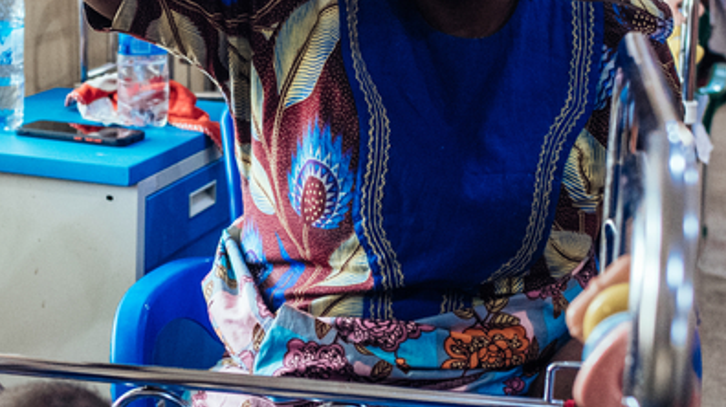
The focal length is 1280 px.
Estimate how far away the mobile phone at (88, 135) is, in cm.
257.0
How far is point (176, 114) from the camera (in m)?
2.824
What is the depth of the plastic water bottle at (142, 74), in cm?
278.4
